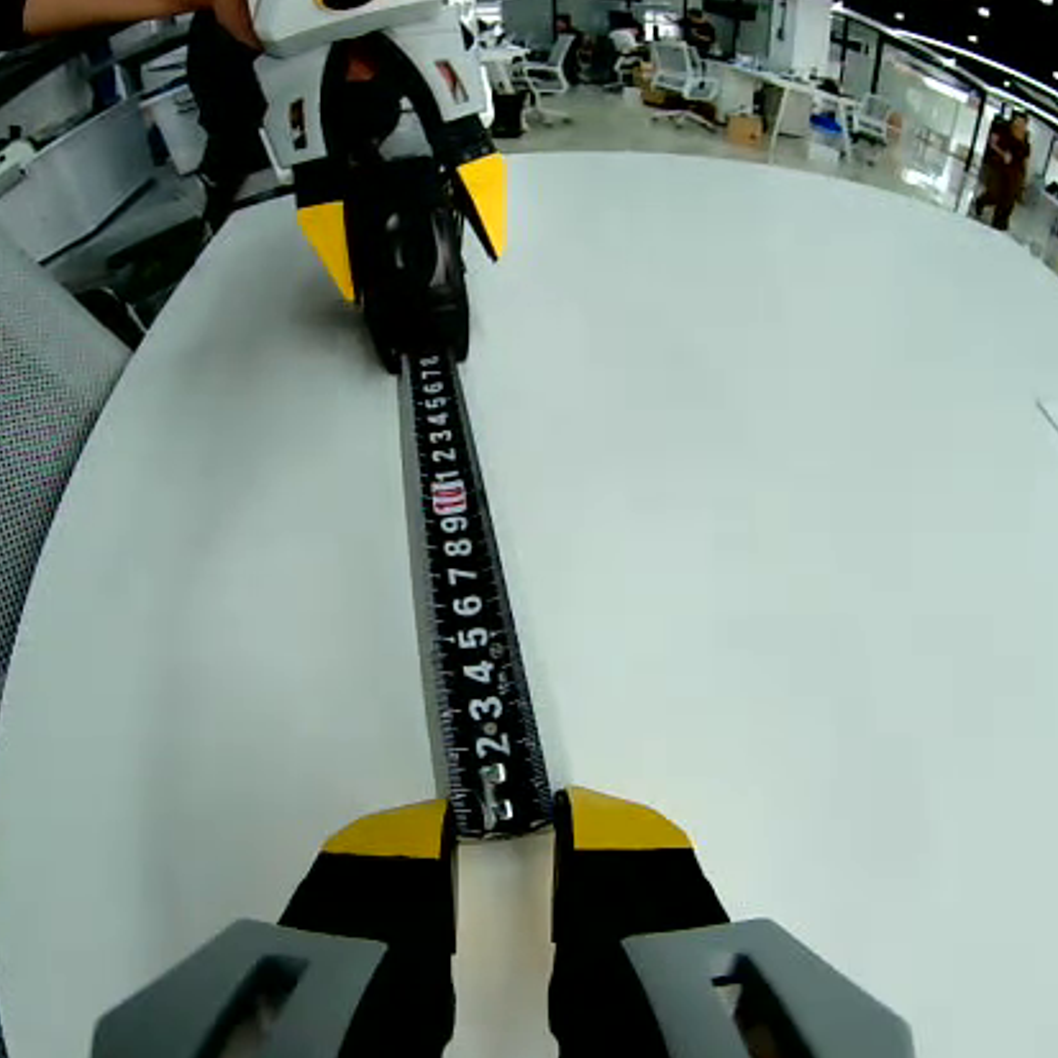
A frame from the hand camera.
Input: The black tape measure at column 498, row 797: how wide? Use millimeters.
Output: 22 mm
Input: depth of the black tape measure at column 498, row 797
Use millimeters.
Output: 108 mm
